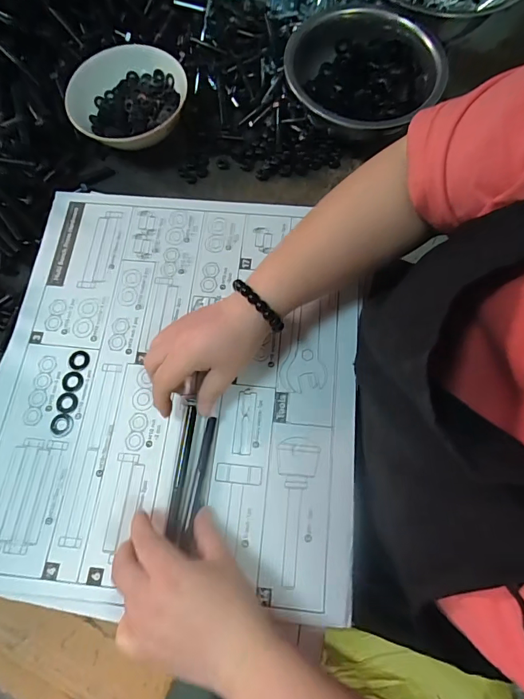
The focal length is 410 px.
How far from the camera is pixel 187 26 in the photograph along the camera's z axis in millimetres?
485

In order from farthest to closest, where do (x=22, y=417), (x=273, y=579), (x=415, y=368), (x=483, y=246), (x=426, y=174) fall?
(x=22, y=417) > (x=273, y=579) > (x=426, y=174) > (x=483, y=246) > (x=415, y=368)

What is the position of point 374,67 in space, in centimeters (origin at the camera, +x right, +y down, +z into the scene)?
(13.9, -35.3, 48.9)

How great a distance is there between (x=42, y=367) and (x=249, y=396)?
0.201m

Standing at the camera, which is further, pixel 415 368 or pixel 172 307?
pixel 172 307

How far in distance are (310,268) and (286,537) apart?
8.86 inches

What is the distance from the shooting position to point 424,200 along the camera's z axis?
308 millimetres

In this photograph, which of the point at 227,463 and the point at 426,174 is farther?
the point at 227,463

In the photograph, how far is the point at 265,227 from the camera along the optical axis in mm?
434

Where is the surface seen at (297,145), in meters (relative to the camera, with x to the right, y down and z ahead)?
(0.042, -0.248, 0.480)

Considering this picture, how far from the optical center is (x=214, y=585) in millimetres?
288

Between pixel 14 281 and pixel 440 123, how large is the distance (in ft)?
1.471

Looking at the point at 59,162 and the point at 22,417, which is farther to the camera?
the point at 59,162

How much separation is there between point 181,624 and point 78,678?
0.476 feet

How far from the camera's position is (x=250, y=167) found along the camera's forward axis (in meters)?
0.487

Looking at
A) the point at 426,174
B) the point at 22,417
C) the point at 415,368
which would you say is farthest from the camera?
the point at 22,417

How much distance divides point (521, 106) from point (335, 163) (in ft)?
0.896

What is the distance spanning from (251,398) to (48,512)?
0.642 ft

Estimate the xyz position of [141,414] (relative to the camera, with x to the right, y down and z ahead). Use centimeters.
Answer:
(-11.1, 5.8, 38.4)

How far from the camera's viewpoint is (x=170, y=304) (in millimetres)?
413

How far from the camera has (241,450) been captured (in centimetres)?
37.3

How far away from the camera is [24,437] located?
38.0cm

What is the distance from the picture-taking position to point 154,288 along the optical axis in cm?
42.0
